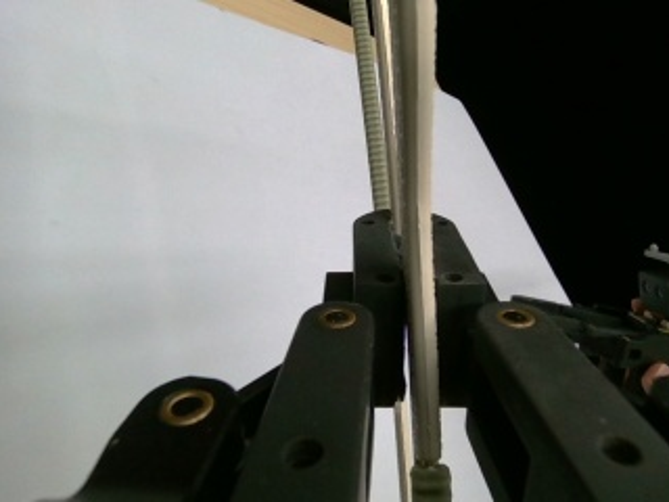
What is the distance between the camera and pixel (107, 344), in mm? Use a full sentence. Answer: From where the picture was taken, pixel (107, 344) is about 230 mm away.
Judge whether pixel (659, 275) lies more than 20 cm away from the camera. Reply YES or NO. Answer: YES.
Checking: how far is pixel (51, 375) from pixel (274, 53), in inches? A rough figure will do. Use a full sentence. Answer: Going straight from pixel (51, 375) to pixel (274, 53) covers 13 in.
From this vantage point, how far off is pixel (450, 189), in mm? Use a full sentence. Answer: Seen from the camera, pixel (450, 189) lies at a depth of 527 mm.
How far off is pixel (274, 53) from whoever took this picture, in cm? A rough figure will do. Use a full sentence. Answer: Pixel (274, 53) sits 43 cm from the camera.
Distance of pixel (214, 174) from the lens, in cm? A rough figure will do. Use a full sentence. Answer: From where the picture was taken, pixel (214, 174) is about 32 cm away.
